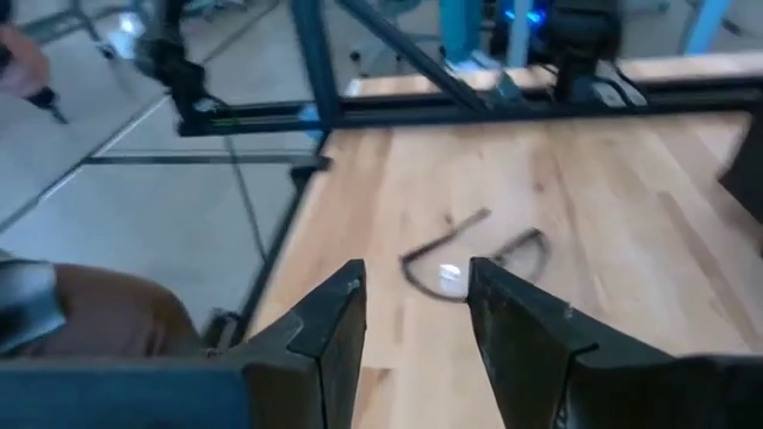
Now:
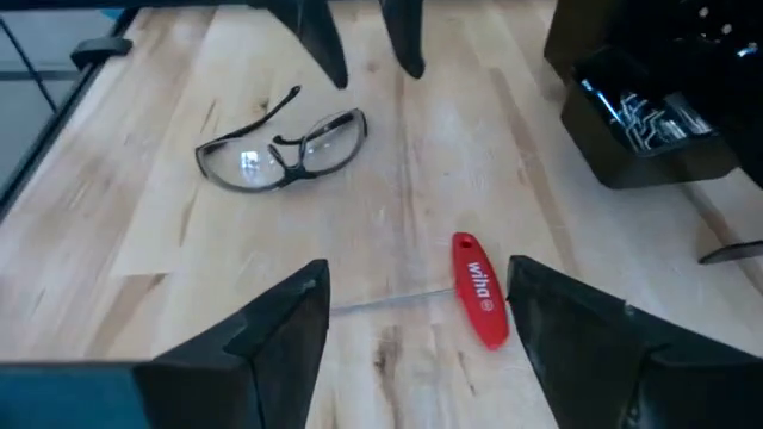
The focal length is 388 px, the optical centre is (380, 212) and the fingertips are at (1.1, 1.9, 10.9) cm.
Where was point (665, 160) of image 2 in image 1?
out of view
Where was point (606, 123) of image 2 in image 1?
out of view
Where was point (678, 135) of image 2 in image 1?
out of view
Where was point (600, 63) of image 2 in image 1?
out of view
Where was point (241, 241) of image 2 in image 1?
[450, 344]
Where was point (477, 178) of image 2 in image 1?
[668, 305]
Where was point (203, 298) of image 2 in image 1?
[424, 395]
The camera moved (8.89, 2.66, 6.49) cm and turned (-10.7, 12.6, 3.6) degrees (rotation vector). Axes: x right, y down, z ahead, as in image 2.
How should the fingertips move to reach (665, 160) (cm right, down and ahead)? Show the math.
Same point in image 1: out of view, so can't triangulate
Estimated depth ≈ 24.6 cm
Right of the camera ≈ 18.3 cm
Down from the camera ≈ -3.3 cm
From the fingertips = (right, down, depth) - fingertips = (18.3, -3.3, 24.6) - (1.1, 1.9, 10.9) = (17.2, -5.2, 13.7) cm
Is that point where the fingertips would close? no
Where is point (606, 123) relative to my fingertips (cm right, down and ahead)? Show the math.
Same point in image 1: out of view, so can't triangulate
Estimated depth ≈ 26.1 cm
Right of the camera = (x - centre x) · depth / focal length = (606 - 380) · 26.1 / 388 = 15.2 cm
Down from the camera = (y - centre y) · depth / focal length = (123 - 212) · 26.1 / 388 = -6.0 cm
From the fingertips = (right, down, depth) - fingertips = (15.2, -6.0, 26.1) - (1.1, 1.9, 10.9) = (14.1, -7.9, 15.2) cm
Is that point where the fingertips would close? no
